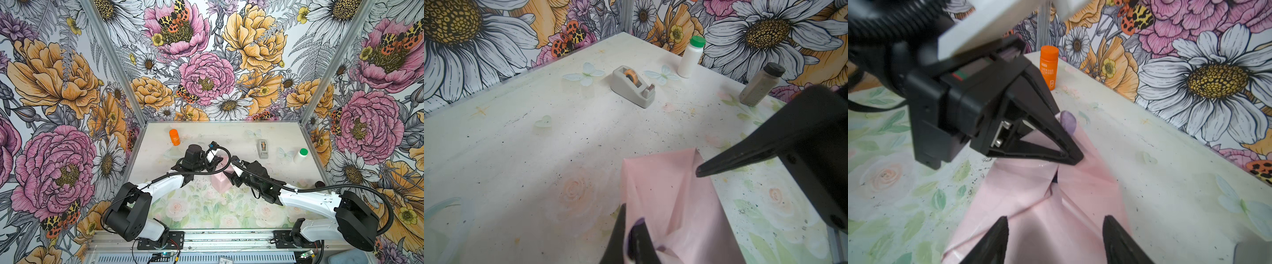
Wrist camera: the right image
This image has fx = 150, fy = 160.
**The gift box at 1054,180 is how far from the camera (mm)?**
Close to 138 mm.

